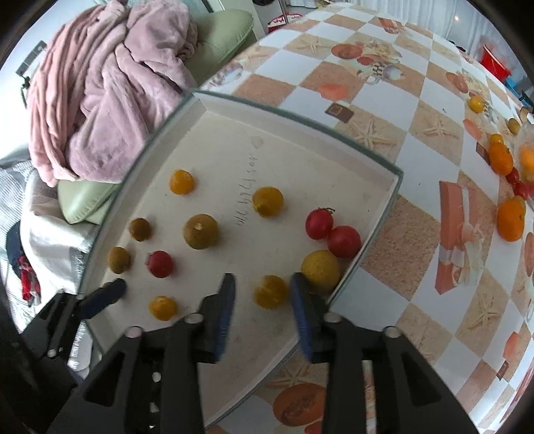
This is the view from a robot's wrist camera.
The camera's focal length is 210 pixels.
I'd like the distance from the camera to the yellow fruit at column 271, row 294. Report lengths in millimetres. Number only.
125
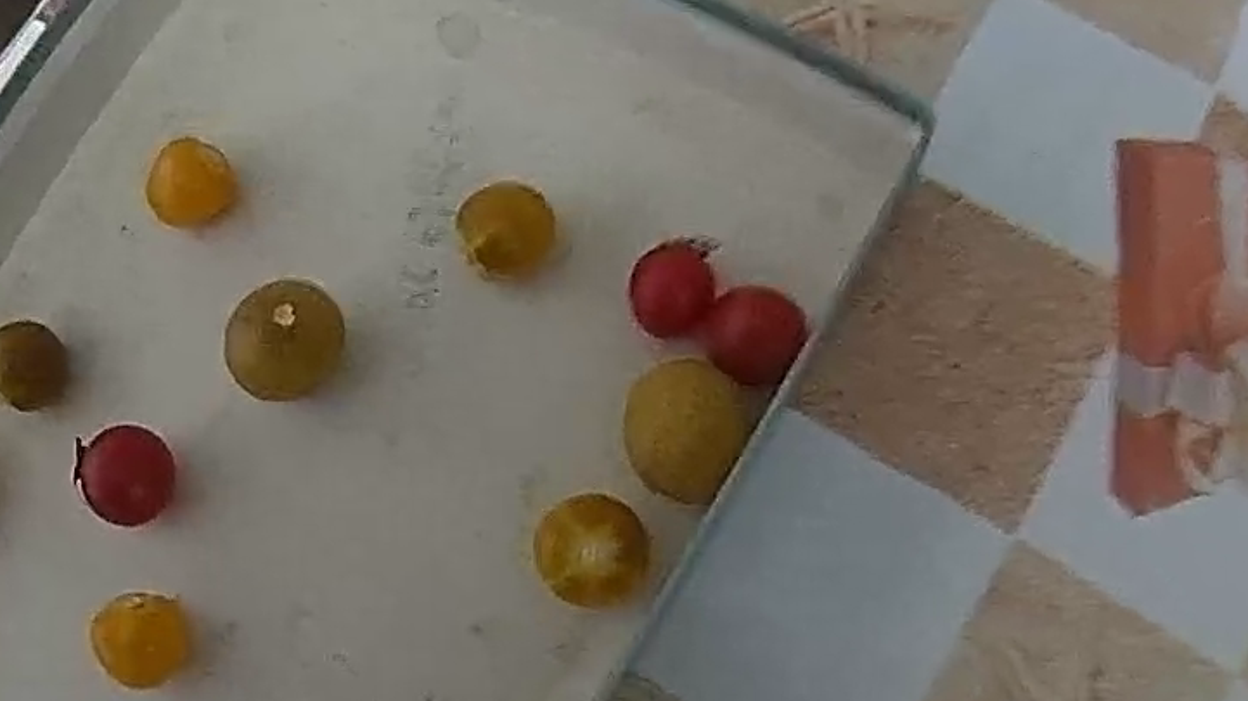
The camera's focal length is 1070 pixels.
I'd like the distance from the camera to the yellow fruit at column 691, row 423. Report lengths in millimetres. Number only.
208
